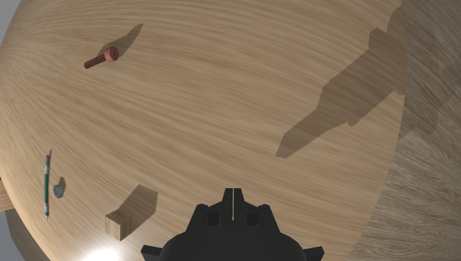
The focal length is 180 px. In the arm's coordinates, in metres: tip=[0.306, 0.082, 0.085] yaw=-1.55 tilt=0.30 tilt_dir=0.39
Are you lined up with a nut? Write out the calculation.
Nut: at (58, 191)
Where the gripper would land: (236, 187)
Offset right in the image ~ -0.273 m
Offset up in the image ~ -0.044 m
Image right, in the arm's axes = (cos(yaw), sin(yaw)) = (cos(-1.55), sin(-1.55)) = (0.021, -1.000)
Image up, in the arm's axes = (-sin(yaw), cos(yaw)) = (1.000, 0.021)
Move = offset right * image right + offset up * image up = -0.273 * (0.021, -1.000) + (-0.044) * (1.000, 0.021) = (-0.050, 0.272) m
New position = tip + move = (0.306, 0.082) + (-0.050, 0.272) = (0.256, 0.354) m
Length of the move = sqrt((-0.050)**2 + 0.272**2) = 0.277 m
Lined up (within 0.02 m)? 0.277 >= 0.02, so no
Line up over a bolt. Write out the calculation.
Bolt: at (108, 56)
Where the gripper would land: (236, 187)
Offset right in the image ~ -0.145 m
Offset up in the image ~ 0.136 m
Image right, in the arm's axes = (cos(yaw), sin(yaw)) = (cos(-1.55), sin(-1.55)) = (0.021, -1.000)
Image up, in the arm's axes = (-sin(yaw), cos(yaw)) = (1.000, 0.021)
Move = offset right * image right + offset up * image up = -0.145 * (0.021, -1.000) + 0.136 * (1.000, 0.021) = (0.133, 0.148) m
New position = tip + move = (0.306, 0.082) + (0.133, 0.148) = (0.439, 0.230) m
Length of the move = sqrt(0.133**2 + 0.148**2) = 0.199 m
Lined up to begin with (within 0.02 m)? 0.199 >= 0.02, so no
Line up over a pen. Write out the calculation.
Pen: at (46, 185)
Where the gripper would land: (236, 187)
Offset right in the image ~ -0.331 m
Offset up in the image ~ -0.047 m
Image right, in the arm's axes = (cos(yaw), sin(yaw)) = (cos(-1.55), sin(-1.55)) = (0.021, -1.000)
Image up, in the arm's axes = (-sin(yaw), cos(yaw)) = (1.000, 0.021)
Move = offset right * image right + offset up * image up = -0.331 * (0.021, -1.000) + (-0.047) * (1.000, 0.021) = (-0.054, 0.330) m
New position = tip + move = (0.306, 0.082) + (-0.054, 0.330) = (0.252, 0.412) m
Length of the move = sqrt((-0.054)**2 + 0.330**2) = 0.334 m
Lined up to begin with (within 0.02 m)? 0.334 >= 0.02, so no
